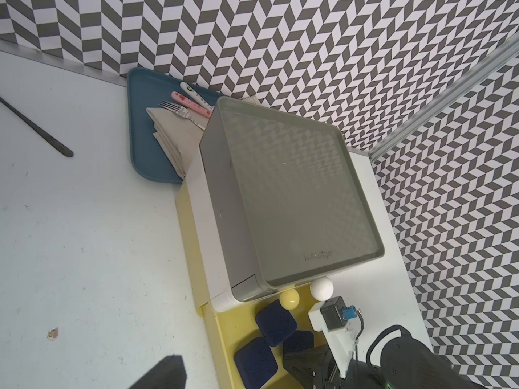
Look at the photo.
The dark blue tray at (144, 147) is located 16.9 inches from the end effector's fingertips.
